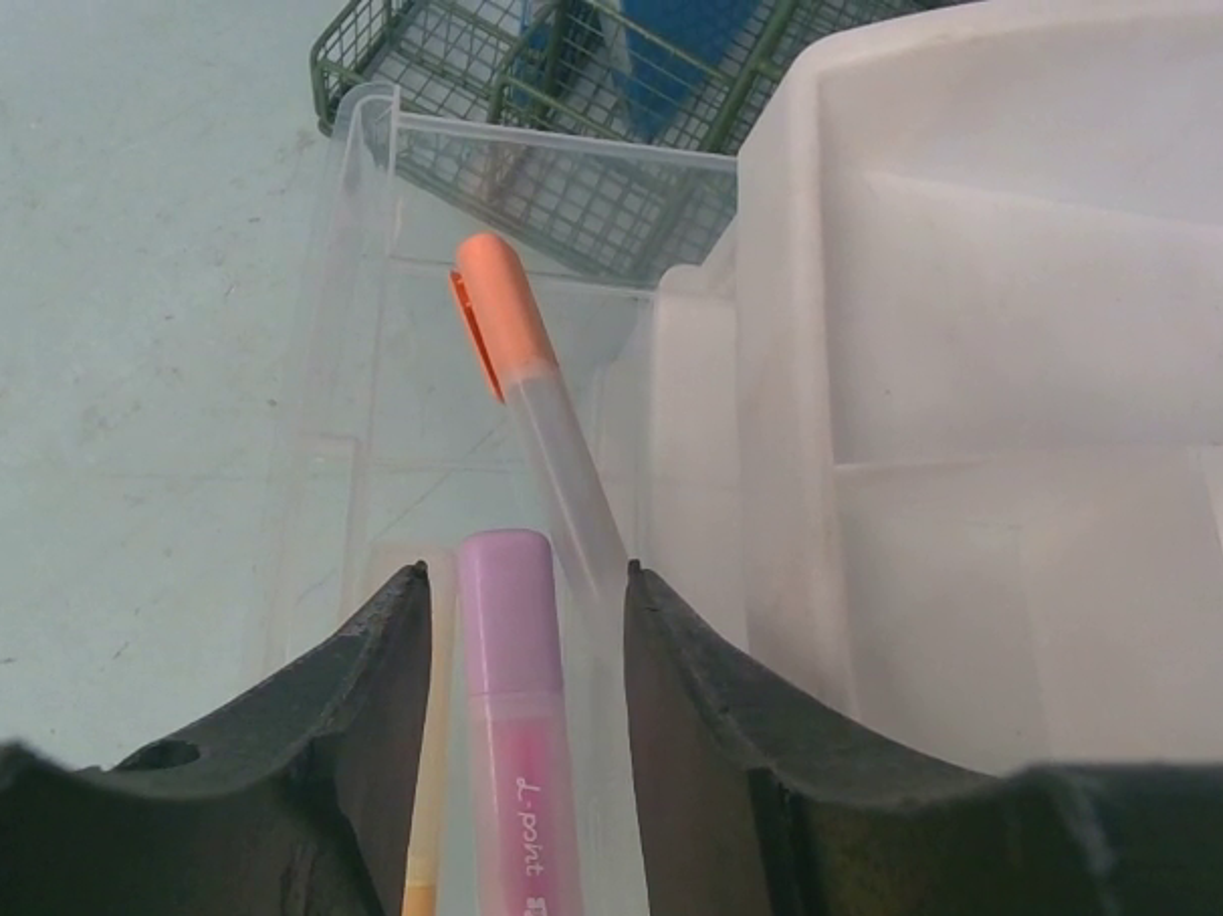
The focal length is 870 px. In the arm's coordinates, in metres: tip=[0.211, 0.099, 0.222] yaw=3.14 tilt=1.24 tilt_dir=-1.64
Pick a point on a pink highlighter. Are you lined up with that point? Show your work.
Pink highlighter: at (519, 745)
Going straight down, the gripper lands at: (485, 638)
Gap right in the image ~ 0.008 m
Gap up in the image ~ -0.024 m
Image right, in the arm's axes = (cos(yaw), sin(yaw)) = (cos(3.14), sin(3.14)) = (-1.000, 0.002)
Image up, in the arm's axes = (-sin(yaw), cos(yaw)) = (-0.002, -1.000)
Move = gap right * image right + gap up * image up = 0.008 * (-1.000, 0.002) + (-0.024) * (-0.002, -1.000) = (-0.008, 0.024) m
New position = tip + move = (0.211, 0.099) + (-0.008, 0.024) = (0.203, 0.123) m
Length of the move = sqrt((-0.008)**2 + 0.024**2) = 0.025 m
Lined up (within 0.02 m)? 0.025 >= 0.02, so no
